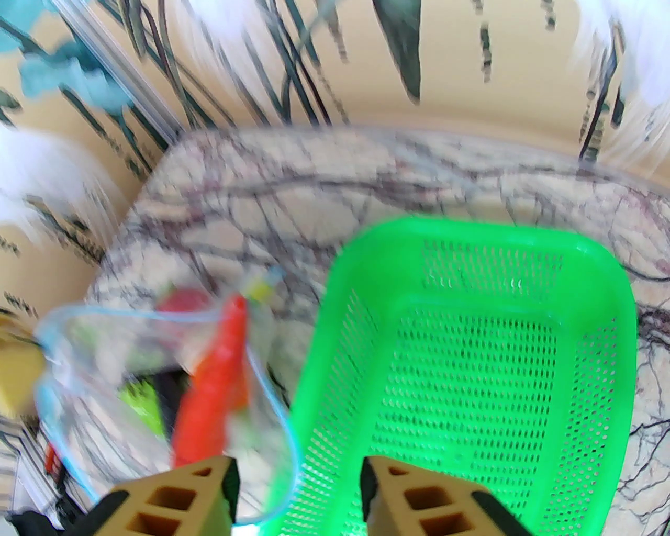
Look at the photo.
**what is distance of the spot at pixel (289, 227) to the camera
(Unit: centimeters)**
44.6

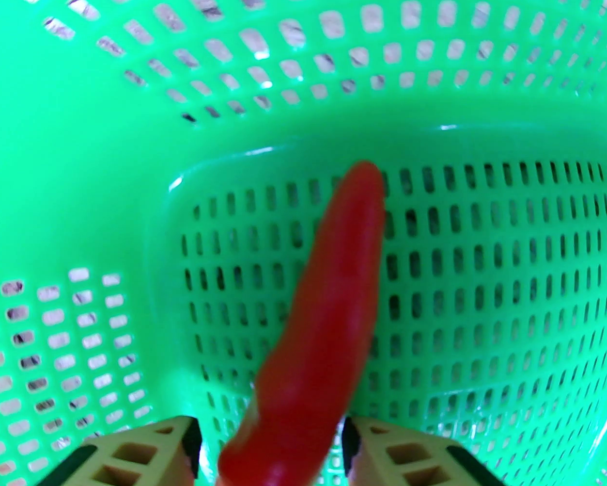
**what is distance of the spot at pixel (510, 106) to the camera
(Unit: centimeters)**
7.2

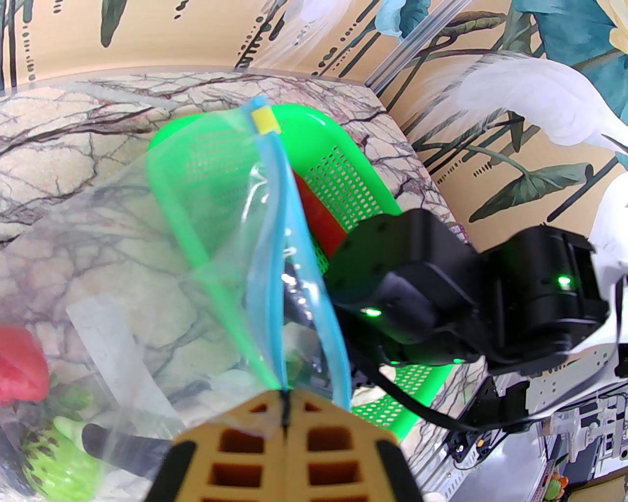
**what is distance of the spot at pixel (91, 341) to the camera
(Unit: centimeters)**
25.0

